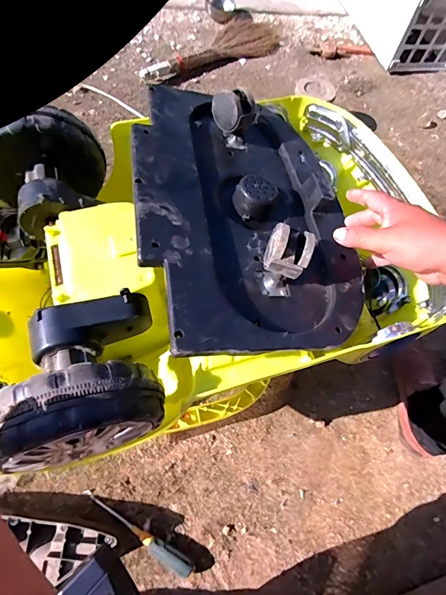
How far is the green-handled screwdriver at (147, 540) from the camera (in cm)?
66.1
